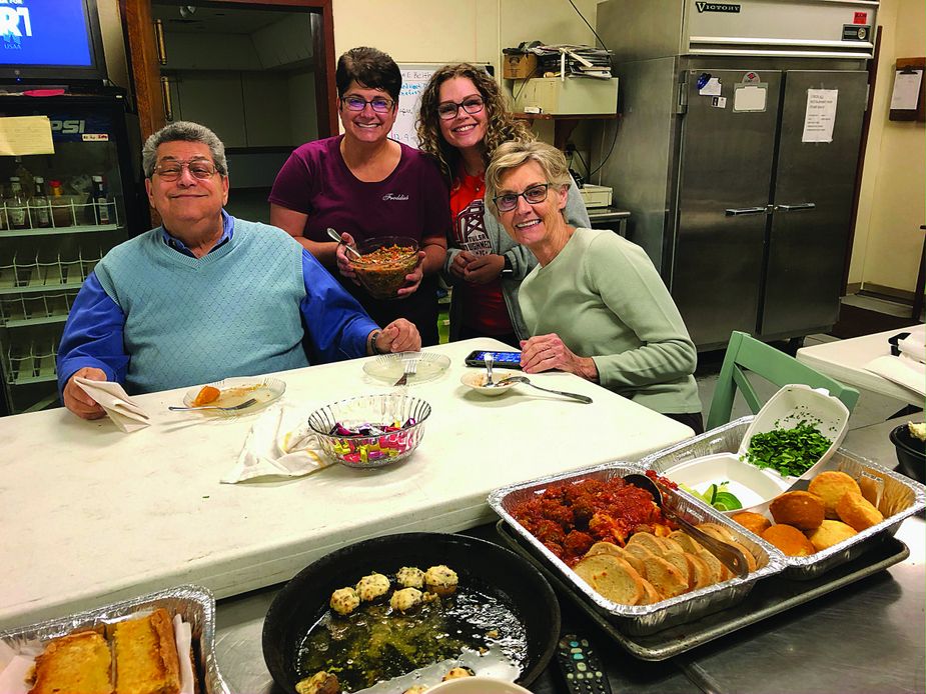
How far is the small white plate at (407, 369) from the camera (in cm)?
192.1
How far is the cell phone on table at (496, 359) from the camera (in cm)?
193.3
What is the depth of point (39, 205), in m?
3.436
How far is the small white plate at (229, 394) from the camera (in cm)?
172.1
